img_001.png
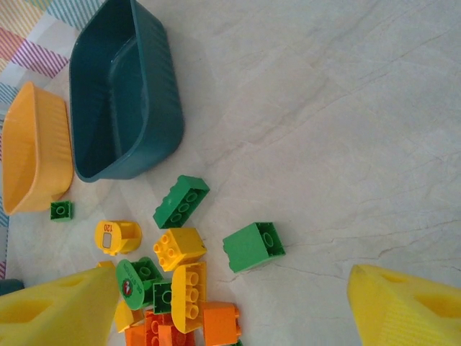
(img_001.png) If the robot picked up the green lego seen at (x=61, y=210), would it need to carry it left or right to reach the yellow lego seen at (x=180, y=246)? right
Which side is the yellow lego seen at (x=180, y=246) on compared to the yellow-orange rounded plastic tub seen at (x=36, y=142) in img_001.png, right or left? right
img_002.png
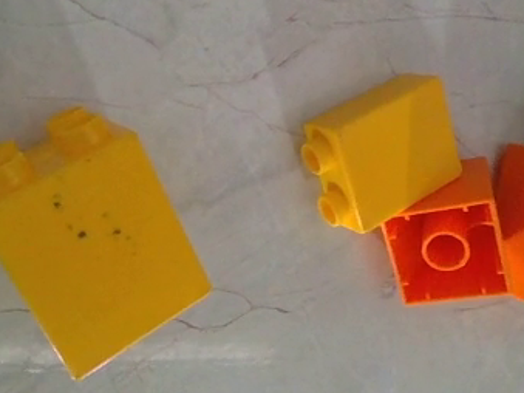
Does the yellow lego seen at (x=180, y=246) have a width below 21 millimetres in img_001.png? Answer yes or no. no
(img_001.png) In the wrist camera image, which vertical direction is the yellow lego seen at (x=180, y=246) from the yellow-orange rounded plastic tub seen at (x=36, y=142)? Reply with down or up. down
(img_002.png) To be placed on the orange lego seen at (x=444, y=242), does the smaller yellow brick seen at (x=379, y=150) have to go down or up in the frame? down
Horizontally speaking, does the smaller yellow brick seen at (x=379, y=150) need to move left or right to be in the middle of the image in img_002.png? left
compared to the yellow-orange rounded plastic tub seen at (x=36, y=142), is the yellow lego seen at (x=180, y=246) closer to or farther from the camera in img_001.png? closer
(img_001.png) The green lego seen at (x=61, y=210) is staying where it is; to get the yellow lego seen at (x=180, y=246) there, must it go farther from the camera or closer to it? farther
